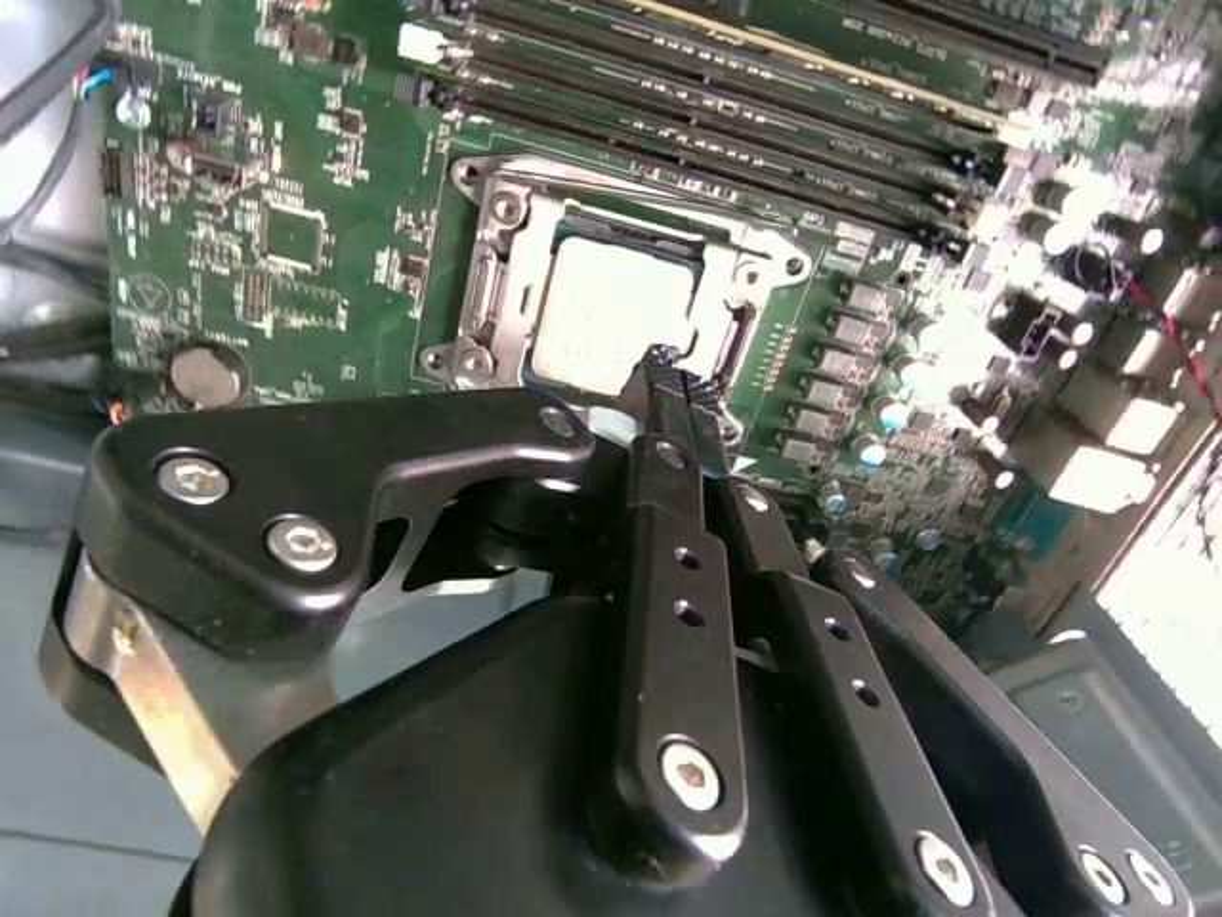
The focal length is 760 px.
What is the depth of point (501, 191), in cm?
20.1
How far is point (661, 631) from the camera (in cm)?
7.7
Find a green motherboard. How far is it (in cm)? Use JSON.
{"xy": [289, 213], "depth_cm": 20.9}
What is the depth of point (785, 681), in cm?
8.7
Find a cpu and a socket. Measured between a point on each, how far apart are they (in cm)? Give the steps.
Cpu: at (615, 312), depth ≈ 21.5 cm
Socket: at (501, 268), depth ≈ 21.1 cm
Offset in the image plane ≈ 3.4 cm
Depth offset = 21.5 − 21.1 = 0.4 cm
Distance = √(offset in the image plane² + depth offset²) = √(3.4² + 0.4²) = 3.4 cm
